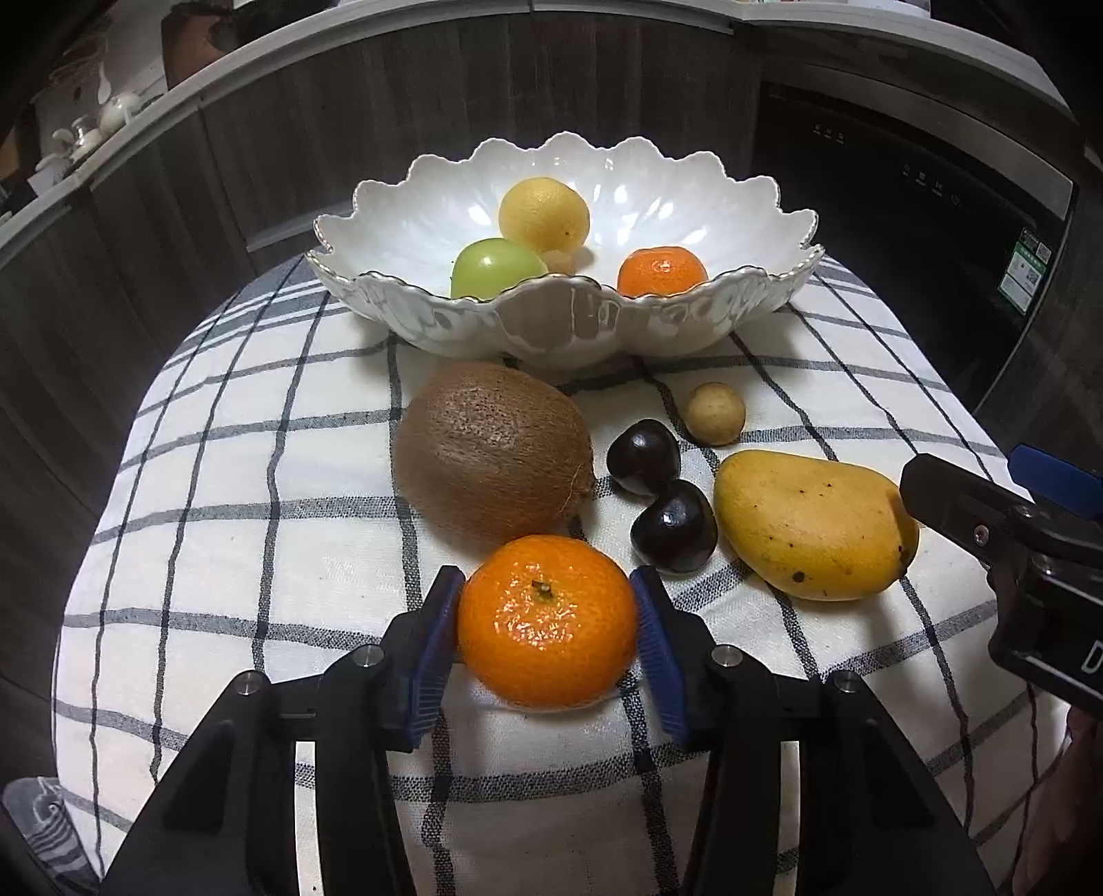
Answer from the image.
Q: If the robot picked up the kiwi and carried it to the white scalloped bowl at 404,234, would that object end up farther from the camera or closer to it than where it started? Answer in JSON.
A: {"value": "farther"}
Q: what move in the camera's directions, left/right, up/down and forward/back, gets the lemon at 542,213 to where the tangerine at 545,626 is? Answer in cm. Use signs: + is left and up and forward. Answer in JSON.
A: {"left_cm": -0.2, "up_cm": -17.8, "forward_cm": -11.8}
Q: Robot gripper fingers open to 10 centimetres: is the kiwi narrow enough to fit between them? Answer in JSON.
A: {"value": true}
